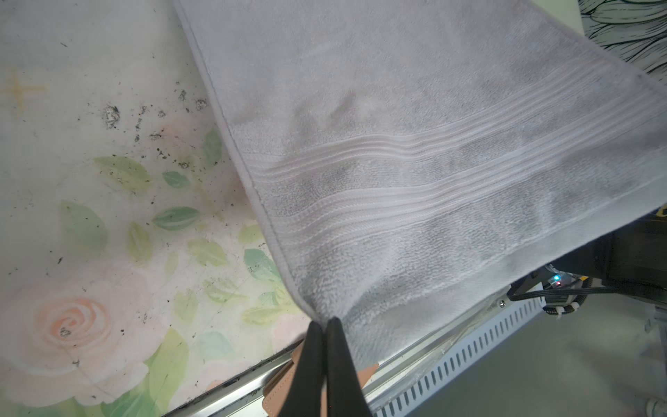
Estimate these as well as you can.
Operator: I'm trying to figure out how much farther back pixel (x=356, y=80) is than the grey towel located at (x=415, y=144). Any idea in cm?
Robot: about 3.2 cm
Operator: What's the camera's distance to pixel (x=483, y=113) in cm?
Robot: about 17.1 cm
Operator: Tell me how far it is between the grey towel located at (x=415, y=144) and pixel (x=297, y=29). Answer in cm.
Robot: about 14.7 cm
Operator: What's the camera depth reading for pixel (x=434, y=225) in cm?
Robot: about 13.1 cm
